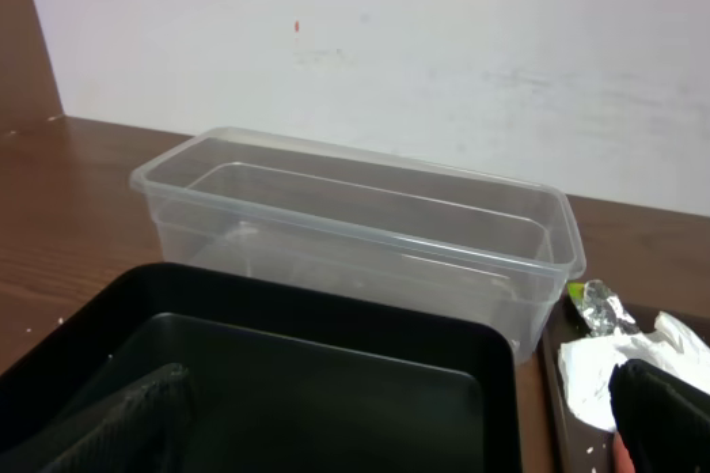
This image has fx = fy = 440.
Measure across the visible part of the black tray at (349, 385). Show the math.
Physical size ~ 28.0 cm
Opposite edges: (12, 367), (512, 367)
Size in the image = 512 - 12 = 500 px
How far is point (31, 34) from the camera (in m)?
0.58
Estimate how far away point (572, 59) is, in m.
0.53
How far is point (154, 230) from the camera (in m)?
0.42
